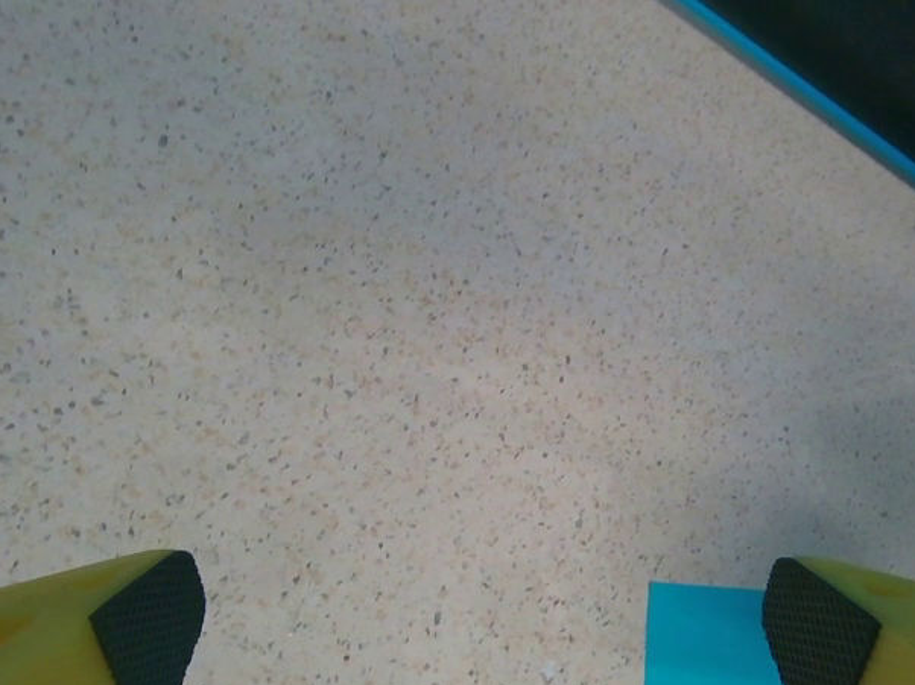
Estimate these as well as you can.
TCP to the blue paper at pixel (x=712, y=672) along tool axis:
5.6 in
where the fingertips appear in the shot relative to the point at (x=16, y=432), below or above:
below
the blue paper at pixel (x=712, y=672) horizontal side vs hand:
right
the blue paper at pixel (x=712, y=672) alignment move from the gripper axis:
right: 4.9 in, down: 8.7 in
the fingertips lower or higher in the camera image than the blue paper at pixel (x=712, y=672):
higher
